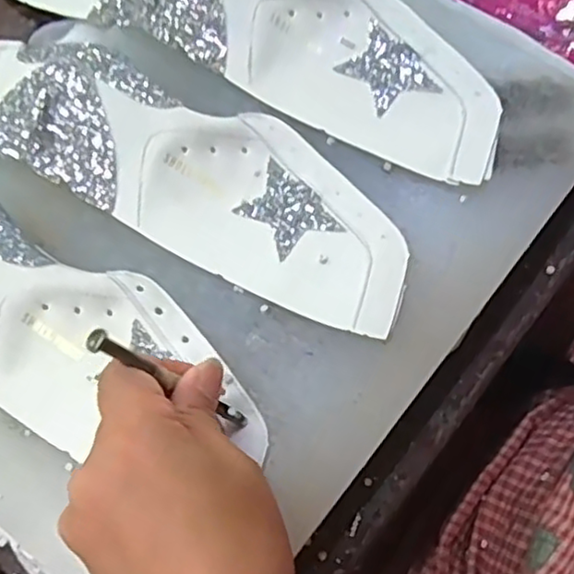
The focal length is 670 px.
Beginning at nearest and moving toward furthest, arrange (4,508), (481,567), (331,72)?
(4,508) → (331,72) → (481,567)

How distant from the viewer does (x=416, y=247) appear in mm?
342

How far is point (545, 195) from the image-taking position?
0.353 metres

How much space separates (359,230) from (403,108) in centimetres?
7.8

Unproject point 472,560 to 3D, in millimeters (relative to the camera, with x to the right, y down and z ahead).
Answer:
(125, 185, 433)

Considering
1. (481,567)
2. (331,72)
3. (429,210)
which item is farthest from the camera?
(481,567)

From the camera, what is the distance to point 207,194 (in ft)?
1.161

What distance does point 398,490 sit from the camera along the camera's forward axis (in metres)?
0.342

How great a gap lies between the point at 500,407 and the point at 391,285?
0.234 m

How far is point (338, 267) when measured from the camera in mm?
339

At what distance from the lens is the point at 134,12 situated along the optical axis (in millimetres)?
398

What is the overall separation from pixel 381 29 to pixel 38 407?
273 mm

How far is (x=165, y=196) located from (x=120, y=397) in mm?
140

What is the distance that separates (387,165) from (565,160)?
95mm

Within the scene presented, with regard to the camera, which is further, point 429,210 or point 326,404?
point 429,210

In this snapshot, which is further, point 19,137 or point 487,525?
point 487,525

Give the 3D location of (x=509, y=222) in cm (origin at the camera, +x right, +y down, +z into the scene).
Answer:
(11.5, -3.2, 34.5)

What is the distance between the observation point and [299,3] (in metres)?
0.389

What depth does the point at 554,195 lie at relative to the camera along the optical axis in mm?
353

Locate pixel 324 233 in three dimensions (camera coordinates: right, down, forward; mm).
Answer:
(19, -27, 347)

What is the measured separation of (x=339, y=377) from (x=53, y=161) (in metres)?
0.185

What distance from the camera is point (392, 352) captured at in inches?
12.79

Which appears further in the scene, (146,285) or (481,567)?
(481,567)
